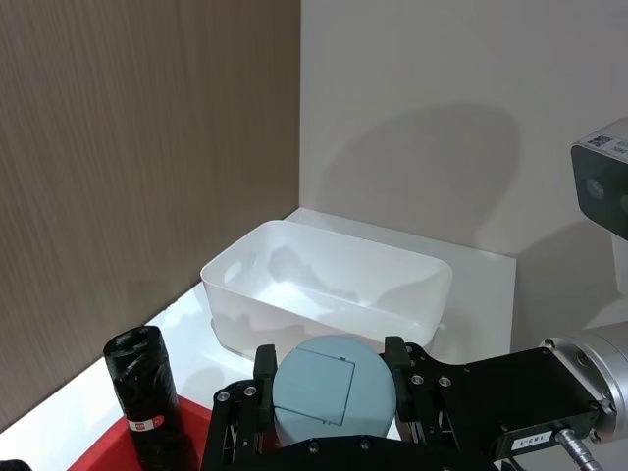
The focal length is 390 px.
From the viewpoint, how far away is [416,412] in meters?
0.148

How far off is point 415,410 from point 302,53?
777mm

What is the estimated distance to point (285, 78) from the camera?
767 millimetres

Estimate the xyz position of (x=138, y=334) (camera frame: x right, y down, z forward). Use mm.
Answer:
(-153, 91, 334)

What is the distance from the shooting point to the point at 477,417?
0.627ft

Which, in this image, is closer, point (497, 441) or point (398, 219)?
point (497, 441)

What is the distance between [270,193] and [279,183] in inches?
1.36

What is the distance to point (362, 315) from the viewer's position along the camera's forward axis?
2.003 ft

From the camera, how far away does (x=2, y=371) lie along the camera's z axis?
41.0cm

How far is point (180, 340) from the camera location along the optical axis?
550mm

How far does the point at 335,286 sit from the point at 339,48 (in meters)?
0.460

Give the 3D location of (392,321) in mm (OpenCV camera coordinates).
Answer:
(120, 143, 601)

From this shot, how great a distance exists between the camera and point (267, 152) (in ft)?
2.533

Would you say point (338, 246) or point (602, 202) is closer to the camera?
point (602, 202)

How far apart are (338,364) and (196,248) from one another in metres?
0.527

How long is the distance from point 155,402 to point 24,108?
1.003ft

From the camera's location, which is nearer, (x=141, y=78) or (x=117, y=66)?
(x=117, y=66)

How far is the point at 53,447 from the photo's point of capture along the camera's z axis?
0.412 meters

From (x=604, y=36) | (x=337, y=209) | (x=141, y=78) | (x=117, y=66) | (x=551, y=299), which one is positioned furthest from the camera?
(x=337, y=209)

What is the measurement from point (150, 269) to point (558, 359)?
1.698 feet

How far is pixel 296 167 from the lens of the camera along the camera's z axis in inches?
35.26

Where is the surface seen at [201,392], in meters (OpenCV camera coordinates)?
(-0.141, 0.202, 0.474)

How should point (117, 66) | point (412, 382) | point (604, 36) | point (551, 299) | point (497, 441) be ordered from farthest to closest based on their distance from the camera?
point (551, 299) > point (604, 36) > point (117, 66) > point (497, 441) > point (412, 382)
